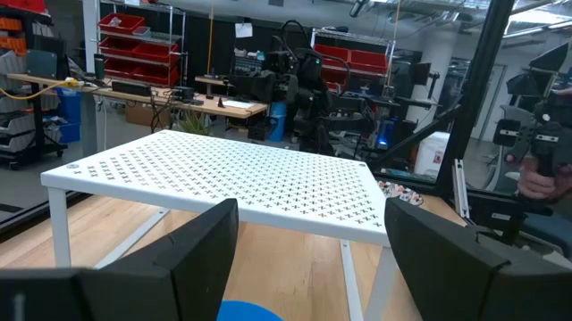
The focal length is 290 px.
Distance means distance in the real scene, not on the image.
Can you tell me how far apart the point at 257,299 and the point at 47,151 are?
9.598 feet

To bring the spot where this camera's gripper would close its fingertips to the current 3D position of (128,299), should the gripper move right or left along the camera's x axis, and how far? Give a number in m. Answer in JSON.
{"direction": "left", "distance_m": 0.035}

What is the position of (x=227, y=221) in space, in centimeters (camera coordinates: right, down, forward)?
(-1.9, 1.8, 9.0)

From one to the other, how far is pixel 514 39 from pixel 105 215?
4686 mm

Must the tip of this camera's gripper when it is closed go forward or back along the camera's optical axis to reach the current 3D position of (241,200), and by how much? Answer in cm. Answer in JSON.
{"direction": "forward", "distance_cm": 14.5}

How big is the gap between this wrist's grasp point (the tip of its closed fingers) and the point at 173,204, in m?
0.173

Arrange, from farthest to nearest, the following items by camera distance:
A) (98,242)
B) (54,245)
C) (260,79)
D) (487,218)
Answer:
(487,218) > (260,79) > (98,242) > (54,245)

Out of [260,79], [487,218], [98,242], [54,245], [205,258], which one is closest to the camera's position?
[205,258]

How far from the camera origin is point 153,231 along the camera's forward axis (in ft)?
1.394

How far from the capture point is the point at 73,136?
277.2 centimetres

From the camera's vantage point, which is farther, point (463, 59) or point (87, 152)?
point (463, 59)

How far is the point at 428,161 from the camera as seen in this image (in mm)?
2877

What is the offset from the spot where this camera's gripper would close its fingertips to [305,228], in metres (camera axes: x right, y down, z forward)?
(0.004, 0.035, 0.130)

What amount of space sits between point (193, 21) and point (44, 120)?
191.6 cm

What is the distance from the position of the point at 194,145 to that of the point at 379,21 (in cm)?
371.2

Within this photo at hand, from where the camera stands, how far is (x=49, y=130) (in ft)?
8.103

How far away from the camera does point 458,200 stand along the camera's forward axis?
0.674 m

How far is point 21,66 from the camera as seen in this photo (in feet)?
6.661

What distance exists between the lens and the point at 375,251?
454mm

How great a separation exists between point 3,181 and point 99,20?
239.0 cm

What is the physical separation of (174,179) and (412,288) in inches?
9.38

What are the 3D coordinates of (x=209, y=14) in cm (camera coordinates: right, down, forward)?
(-93.5, -176.8, 341.0)

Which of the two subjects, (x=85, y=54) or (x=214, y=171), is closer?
(x=214, y=171)

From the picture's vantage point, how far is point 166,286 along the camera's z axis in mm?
55

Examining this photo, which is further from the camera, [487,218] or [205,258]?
[487,218]

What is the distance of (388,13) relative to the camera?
343.7cm

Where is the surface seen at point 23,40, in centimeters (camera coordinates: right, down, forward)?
(-186.8, -86.9, 202.4)
